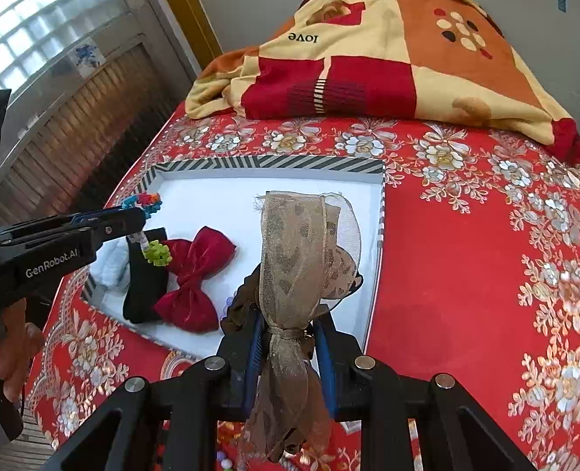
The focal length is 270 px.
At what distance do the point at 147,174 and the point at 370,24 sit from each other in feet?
1.511

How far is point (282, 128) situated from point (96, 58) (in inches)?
18.93

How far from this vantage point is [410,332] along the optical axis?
19.7 cm

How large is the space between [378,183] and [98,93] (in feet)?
2.022

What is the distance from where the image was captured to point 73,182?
1.394ft

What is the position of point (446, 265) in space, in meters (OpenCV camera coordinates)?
(0.149, 0.027, 0.220)

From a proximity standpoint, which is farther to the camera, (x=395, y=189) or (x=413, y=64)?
(x=413, y=64)

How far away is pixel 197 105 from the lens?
18.63 inches

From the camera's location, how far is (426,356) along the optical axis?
7.15 inches

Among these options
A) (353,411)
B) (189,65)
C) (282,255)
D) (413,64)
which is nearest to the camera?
(353,411)

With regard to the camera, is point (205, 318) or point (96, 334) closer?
point (205, 318)

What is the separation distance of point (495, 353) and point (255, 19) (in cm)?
89.3

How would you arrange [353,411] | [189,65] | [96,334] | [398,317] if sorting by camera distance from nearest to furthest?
[353,411]
[398,317]
[96,334]
[189,65]

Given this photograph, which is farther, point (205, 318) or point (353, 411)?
point (205, 318)

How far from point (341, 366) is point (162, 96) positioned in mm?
778

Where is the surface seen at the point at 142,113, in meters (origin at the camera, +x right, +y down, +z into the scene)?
(-0.384, -0.323, 0.564)

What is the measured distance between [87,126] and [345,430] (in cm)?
69.0

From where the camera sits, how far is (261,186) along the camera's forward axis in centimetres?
32.3

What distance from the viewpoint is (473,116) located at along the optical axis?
0.931 ft

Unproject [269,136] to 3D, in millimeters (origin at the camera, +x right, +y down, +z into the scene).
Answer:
(-30, -151, 383)

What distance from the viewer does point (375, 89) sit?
1.051 ft

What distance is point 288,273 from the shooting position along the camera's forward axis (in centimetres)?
10.5

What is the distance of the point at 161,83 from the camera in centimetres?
58.7
